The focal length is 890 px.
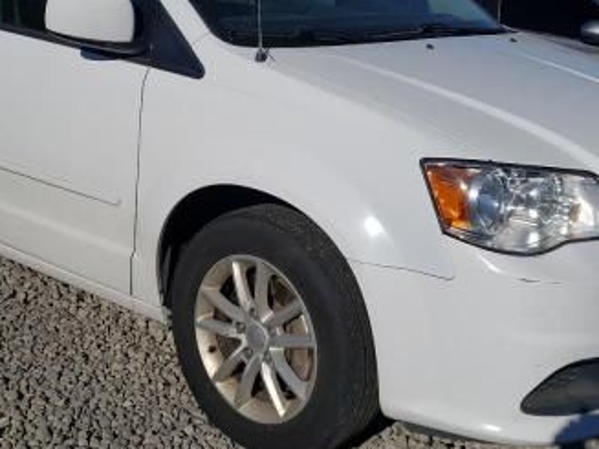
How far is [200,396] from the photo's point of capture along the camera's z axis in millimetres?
2980

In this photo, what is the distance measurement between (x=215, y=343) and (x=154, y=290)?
279 millimetres

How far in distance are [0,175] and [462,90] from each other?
68.9 inches

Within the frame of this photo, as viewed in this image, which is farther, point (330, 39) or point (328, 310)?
point (330, 39)

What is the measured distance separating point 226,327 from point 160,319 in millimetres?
337

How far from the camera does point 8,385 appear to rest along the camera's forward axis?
10.4ft

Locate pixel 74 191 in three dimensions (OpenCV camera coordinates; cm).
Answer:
(-79, -12, 309)

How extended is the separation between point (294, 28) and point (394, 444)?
1437 mm

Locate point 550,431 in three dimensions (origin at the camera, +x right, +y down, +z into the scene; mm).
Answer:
(669, 549, 2480)

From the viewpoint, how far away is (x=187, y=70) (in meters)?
2.78

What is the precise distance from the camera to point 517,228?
7.87 ft

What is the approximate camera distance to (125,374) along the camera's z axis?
10.8ft

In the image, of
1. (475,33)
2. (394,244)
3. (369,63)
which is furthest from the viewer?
(475,33)

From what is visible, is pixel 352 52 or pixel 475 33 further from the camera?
pixel 475 33

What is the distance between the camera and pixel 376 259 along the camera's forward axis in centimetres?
241

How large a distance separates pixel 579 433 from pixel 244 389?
100cm

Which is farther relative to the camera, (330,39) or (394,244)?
(330,39)

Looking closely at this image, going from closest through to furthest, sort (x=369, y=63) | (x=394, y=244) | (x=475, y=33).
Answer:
(x=394, y=244) → (x=369, y=63) → (x=475, y=33)

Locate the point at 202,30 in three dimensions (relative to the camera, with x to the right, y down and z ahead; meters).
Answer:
(-0.31, -0.63, 2.81)

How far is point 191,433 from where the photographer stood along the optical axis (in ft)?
9.78

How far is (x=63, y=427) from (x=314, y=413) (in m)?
0.87

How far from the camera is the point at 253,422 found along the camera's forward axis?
2.83m

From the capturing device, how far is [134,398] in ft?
10.3
